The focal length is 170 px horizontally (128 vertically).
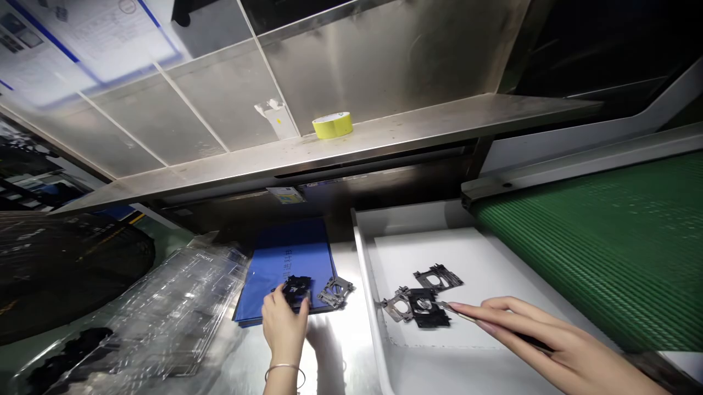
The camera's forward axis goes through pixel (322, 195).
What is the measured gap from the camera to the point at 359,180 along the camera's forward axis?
605mm

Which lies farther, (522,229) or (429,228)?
(429,228)

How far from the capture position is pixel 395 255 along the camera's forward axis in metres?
0.484

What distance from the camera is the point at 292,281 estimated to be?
18.28 inches

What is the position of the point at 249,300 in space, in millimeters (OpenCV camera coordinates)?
(-198, 381, 470)

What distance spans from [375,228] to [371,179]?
0.727ft

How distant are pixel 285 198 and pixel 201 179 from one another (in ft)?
0.926

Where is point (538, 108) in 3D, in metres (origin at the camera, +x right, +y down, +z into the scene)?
(0.318, -0.168, 0.251)

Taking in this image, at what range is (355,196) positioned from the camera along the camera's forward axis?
0.667 m

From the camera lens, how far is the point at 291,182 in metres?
0.583

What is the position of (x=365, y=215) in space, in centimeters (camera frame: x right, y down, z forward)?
(14.5, 9.0, 57.2)

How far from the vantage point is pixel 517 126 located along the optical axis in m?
0.248

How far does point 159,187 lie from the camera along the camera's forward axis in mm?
388

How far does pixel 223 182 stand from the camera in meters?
0.336

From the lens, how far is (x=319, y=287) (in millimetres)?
453

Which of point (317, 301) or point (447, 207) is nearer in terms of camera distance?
point (317, 301)

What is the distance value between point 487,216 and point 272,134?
56.6cm

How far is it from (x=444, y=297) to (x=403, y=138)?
0.443 metres

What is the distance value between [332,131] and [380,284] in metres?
0.494

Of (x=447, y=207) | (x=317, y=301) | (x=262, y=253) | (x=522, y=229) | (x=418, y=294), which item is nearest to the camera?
(x=522, y=229)

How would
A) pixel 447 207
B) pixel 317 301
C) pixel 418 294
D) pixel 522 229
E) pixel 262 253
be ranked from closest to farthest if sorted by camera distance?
pixel 522 229 → pixel 418 294 → pixel 317 301 → pixel 447 207 → pixel 262 253

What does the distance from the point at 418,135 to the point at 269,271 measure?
1.978ft

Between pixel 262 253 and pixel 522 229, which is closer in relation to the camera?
pixel 522 229
